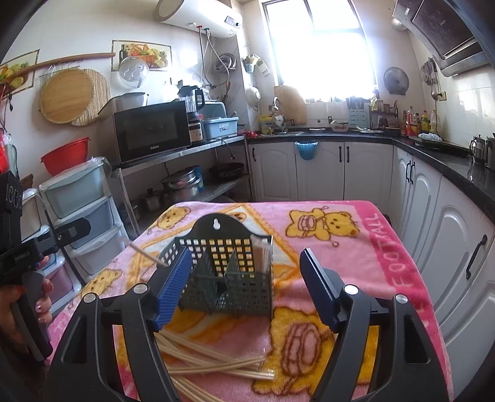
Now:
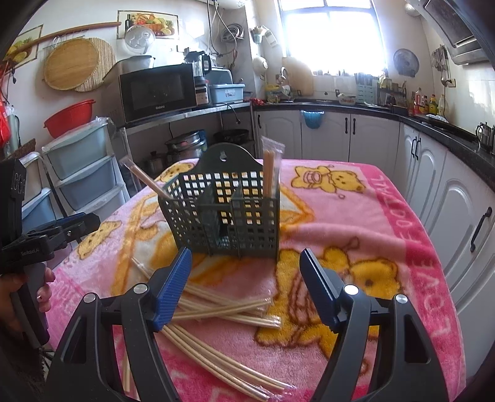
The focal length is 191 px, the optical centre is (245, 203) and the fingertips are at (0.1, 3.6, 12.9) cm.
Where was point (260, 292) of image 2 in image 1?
[256, 348]
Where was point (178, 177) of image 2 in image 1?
[174, 240]
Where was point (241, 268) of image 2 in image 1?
[238, 326]
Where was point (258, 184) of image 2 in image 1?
[252, 251]
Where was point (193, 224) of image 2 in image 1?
[191, 288]
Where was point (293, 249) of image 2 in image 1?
[287, 307]
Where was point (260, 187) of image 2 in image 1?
[253, 252]
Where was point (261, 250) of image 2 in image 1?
[256, 309]
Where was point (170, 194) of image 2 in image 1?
[167, 261]
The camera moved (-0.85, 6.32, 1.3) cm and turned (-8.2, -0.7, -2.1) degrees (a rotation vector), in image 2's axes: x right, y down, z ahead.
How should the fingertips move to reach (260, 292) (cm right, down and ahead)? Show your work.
Same point in image 1: (256, 348)
Lens distortion: too large to triangulate
Depth ≈ 23.6 cm
Right of the camera ≈ 2.0 cm
Down from the camera ≈ 11.9 cm
Offset = (right, down, depth) − fingertips = (2.0, 11.9, 23.6) − (0.1, 3.6, 12.9) = (1.9, 8.3, 10.7) cm
Would closing now pinch that exact spot? no
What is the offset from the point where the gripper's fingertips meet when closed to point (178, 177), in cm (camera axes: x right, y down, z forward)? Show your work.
Same point in image 1: (174, 240)
Lens distortion: too large to triangulate
Depth ≈ 31.5 cm
Right of the camera ≈ -11.7 cm
Down from the camera ≈ -4.6 cm
Offset = (right, down, depth) − fingertips = (-11.7, -4.6, 31.5) − (0.1, 3.6, 12.9) = (-11.8, -8.2, 18.6) cm
Would closing now pinch that exact spot? no
